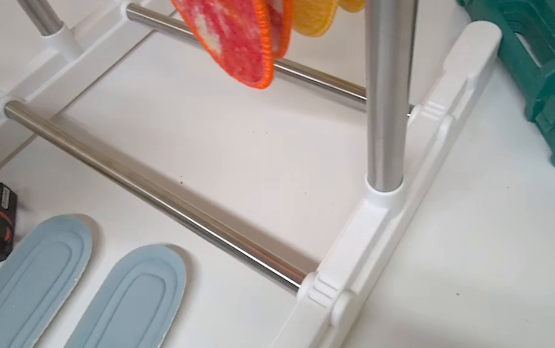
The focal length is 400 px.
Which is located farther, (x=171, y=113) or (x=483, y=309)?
(x=171, y=113)

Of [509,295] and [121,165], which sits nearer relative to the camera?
[509,295]

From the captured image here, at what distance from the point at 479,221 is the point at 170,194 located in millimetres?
253

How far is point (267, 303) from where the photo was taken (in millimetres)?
282

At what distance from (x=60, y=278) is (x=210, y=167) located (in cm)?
14.8

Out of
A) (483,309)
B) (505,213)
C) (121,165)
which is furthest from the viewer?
(121,165)

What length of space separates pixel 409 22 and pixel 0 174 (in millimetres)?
415

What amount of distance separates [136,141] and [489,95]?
33.8 centimetres

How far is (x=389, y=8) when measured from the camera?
169 millimetres

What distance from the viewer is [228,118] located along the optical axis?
406 mm

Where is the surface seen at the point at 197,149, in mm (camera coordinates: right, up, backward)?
(-74, 20, -388)

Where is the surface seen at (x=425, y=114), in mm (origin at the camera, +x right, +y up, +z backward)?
(116, 42, -308)

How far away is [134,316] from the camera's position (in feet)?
0.97

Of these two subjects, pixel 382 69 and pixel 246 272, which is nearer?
pixel 382 69

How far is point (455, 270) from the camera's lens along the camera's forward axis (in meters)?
0.27

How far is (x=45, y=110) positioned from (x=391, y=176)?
0.38 meters

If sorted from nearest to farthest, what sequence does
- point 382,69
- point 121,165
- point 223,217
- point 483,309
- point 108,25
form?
point 382,69
point 483,309
point 223,217
point 121,165
point 108,25

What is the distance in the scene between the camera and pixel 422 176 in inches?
11.43

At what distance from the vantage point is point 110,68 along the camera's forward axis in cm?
49.1

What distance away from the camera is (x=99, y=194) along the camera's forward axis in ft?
1.24

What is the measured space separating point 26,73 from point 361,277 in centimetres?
38.5

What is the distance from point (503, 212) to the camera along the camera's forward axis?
0.950 feet

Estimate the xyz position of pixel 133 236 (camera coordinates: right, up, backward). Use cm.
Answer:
(-12.0, -5.0, -34.2)
